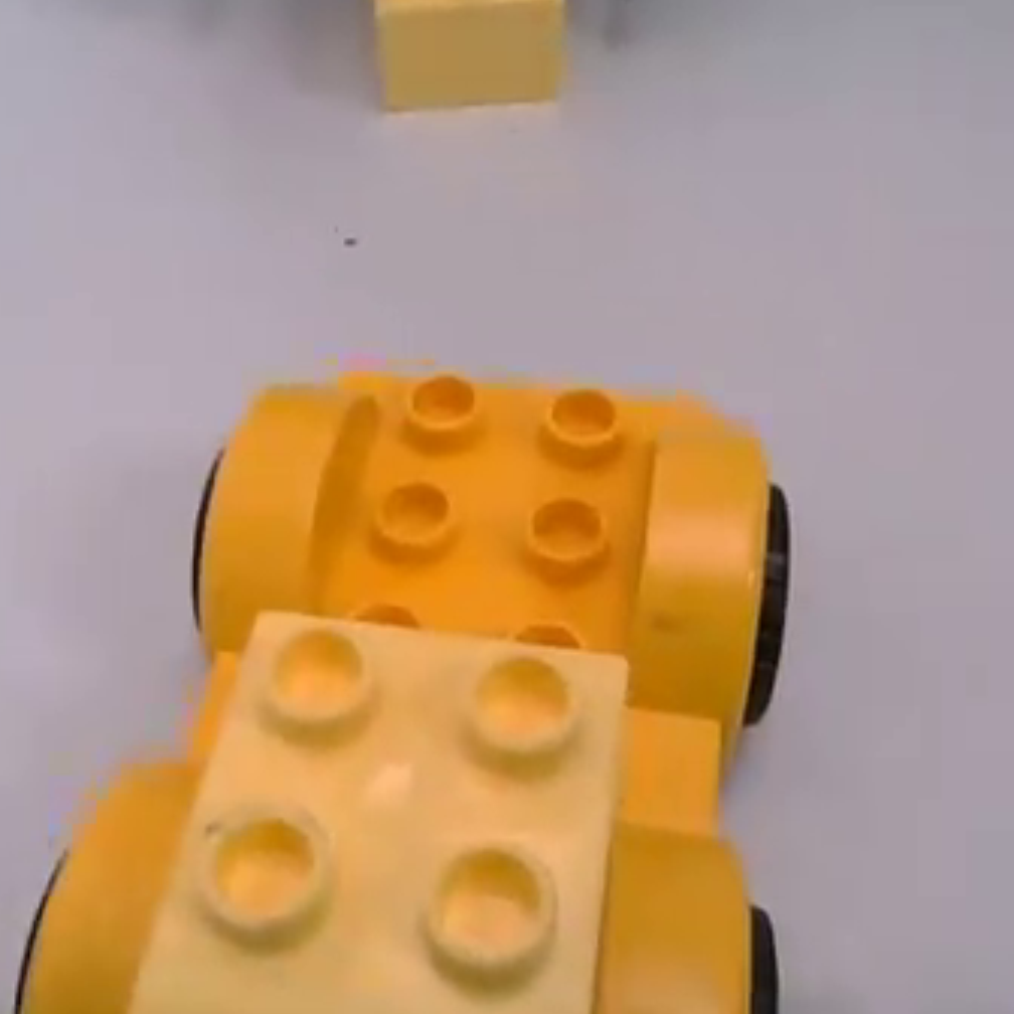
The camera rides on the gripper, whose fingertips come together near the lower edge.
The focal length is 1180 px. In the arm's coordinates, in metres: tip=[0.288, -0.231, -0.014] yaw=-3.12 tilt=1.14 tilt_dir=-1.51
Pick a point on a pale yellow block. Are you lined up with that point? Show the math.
Pale yellow block: at (405, 952)
Where the gripper would land if lowered vertically: (466, 997)
Offset right in the picture ≈ -0.003 m
Offset up in the picture ≈ -0.002 m
Picture right, in the arm's axes = (cos(yaw), sin(yaw)) = (cos(-3.12), sin(-3.12)) = (-1.000, -0.022)
Picture up, in the arm's axes = (-sin(yaw), cos(yaw)) = (0.022, -1.000)
Move = offset right · picture right + offset up · picture up = -0.003 · (-1.000, -0.022) + (-0.002) · (0.022, -1.000) = (0.003, 0.002) m
Target = tip + move = (0.288, -0.231) + (0.003, 0.002) = (0.291, -0.229) m
Length of the move = √(0.003² + 0.002²) = 0.004 m
Lined up (within 0.02 m)? 0.004 < 0.02, so yes
